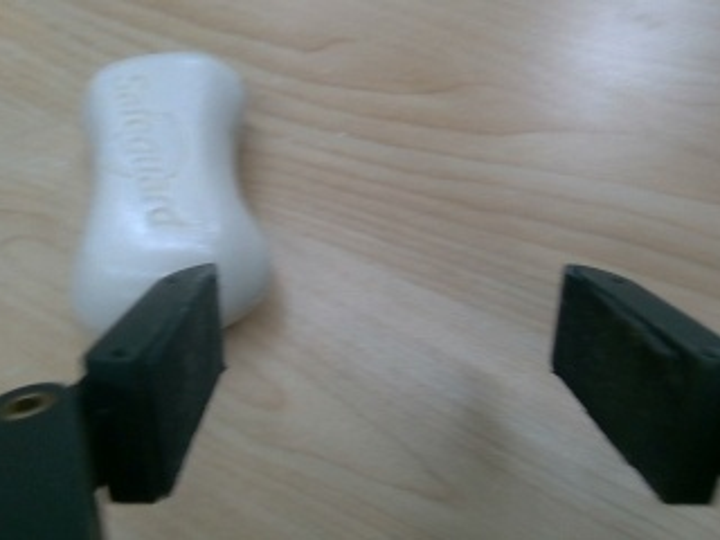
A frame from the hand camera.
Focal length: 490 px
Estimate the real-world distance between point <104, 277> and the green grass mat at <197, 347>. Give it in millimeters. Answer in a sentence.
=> I'd need a view that shows the green grass mat, and this one doesn't.
Let me know the depth of the soap. Give it in millimeters. Answer in a sentence.
=> The estimated depth of the soap from the camera is 122 mm.
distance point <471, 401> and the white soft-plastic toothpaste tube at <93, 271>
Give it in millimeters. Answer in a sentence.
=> I can't spot any white soft-plastic toothpaste tube.
how far away is point <370, 192> from the camera in this shot
Give it in millimeters. Answer in a sentence.
=> Point <370, 192> lies at roughly 158 mm from the camera.
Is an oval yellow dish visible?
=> no
